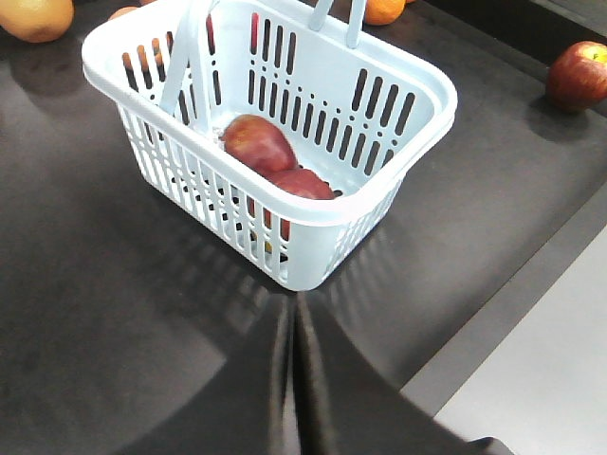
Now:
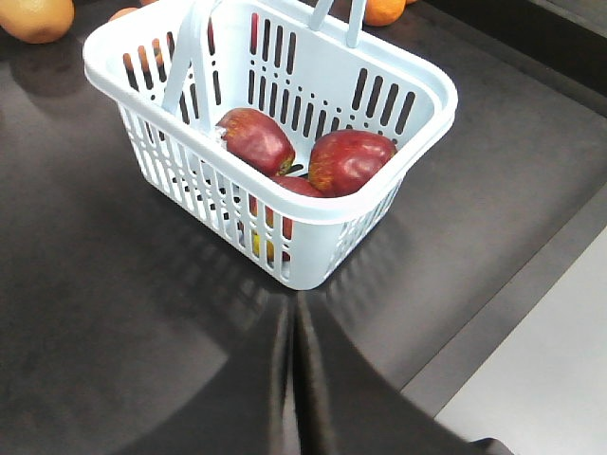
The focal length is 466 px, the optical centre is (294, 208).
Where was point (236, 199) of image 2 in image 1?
[235, 200]
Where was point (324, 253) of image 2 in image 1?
[323, 254]
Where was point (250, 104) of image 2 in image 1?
[251, 104]
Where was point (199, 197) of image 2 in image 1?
[198, 197]
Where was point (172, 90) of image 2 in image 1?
[170, 90]
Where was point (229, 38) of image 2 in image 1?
[229, 38]
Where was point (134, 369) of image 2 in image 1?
[133, 369]
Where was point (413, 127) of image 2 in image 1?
[412, 128]
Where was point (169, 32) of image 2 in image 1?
[168, 32]
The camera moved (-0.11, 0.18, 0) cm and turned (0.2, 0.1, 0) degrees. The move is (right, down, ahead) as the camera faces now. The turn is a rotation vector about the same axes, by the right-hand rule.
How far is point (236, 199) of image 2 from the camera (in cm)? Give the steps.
In image 1: (235, 200)
Lens distortion: small
Corrected for the turn = (235, 200) rotated by (-0.2, -0.1, 0) degrees = (234, 202)
Parallax in y = 202 - 199 = 3 px, too small to triangulate
Depth by eye ≈ 40.1 cm
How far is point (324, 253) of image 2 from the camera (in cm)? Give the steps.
In image 1: (323, 254)
Lens distortion: small
Corrected for the turn = (323, 254) rotated by (-0.2, -0.1, 0) degrees = (322, 256)
Parallax in y = 256 - 253 = 3 px, too small to triangulate
Depth by eye ≈ 35.2 cm
